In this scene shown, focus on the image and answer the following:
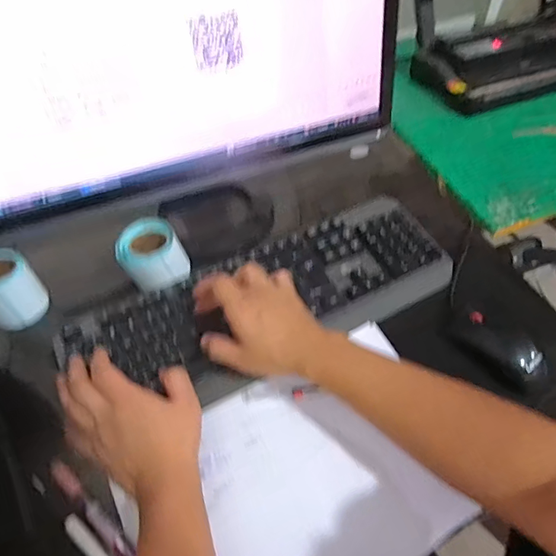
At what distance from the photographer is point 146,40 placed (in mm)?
451

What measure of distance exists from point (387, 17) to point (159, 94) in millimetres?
271

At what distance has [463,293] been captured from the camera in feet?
1.619

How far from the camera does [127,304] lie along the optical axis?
508 millimetres

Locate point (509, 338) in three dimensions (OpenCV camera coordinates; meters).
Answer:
(0.250, 0.065, 0.448)

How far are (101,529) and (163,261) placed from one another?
0.262 metres

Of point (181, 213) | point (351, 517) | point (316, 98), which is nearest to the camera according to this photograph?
point (351, 517)

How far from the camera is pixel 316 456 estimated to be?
0.403 meters

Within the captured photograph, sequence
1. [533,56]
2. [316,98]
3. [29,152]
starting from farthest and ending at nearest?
[533,56] → [316,98] → [29,152]

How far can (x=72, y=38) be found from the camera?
0.434m

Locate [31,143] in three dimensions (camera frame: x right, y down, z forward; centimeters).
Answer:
(-24.0, -13.3, 48.4)

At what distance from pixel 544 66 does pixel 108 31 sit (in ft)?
2.805

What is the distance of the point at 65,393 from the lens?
0.419m

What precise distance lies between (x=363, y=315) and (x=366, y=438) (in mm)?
136

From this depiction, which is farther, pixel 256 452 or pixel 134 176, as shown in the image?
pixel 134 176

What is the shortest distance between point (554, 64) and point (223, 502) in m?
1.022

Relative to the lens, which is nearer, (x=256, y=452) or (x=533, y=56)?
(x=256, y=452)

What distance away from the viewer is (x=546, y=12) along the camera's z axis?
2.831 ft

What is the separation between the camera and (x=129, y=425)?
384 mm

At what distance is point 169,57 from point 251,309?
0.268m

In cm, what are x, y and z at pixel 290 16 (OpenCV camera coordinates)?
(1.6, -27.4, 47.7)

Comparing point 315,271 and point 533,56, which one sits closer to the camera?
point 315,271

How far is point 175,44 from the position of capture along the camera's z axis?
0.461 meters
